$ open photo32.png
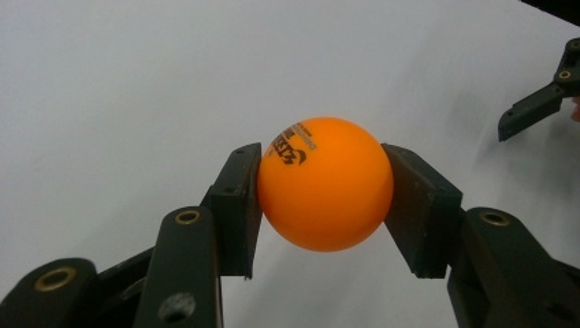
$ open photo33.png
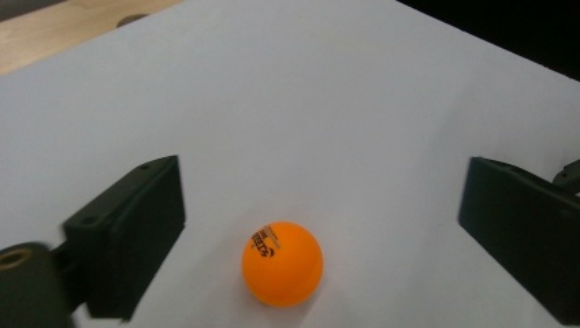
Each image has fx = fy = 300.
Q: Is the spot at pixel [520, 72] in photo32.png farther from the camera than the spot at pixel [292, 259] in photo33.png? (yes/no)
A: yes
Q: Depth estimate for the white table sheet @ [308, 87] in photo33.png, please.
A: roughly 25.6 cm
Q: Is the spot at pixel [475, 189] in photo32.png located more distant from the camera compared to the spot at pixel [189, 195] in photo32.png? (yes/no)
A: yes
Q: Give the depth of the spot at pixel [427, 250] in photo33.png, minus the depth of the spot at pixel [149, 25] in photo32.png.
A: -4.5 cm
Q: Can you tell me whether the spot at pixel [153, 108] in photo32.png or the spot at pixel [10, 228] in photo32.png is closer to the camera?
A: the spot at pixel [10, 228] in photo32.png
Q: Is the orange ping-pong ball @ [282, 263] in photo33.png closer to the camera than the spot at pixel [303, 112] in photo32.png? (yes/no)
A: yes
